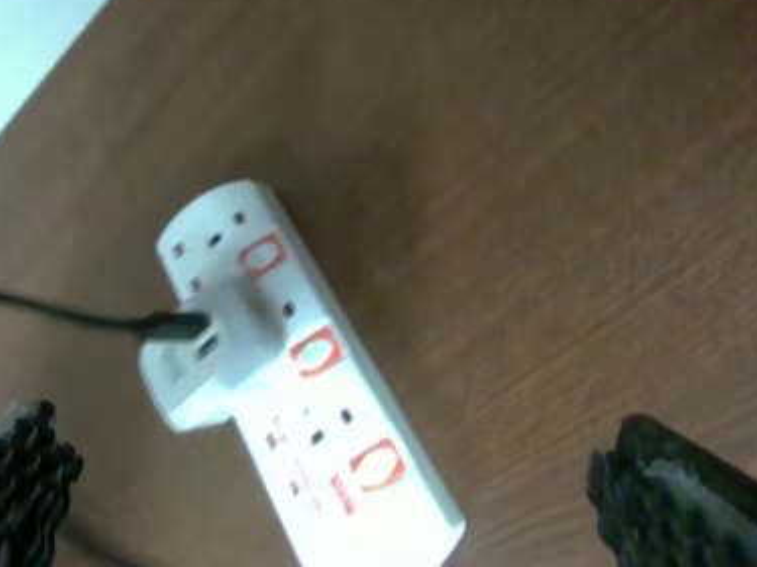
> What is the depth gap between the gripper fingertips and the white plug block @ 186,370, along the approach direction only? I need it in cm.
15.7cm
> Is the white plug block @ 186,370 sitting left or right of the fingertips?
left
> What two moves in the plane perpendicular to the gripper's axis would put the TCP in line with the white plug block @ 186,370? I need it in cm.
6.9cm left, 11.5cm down
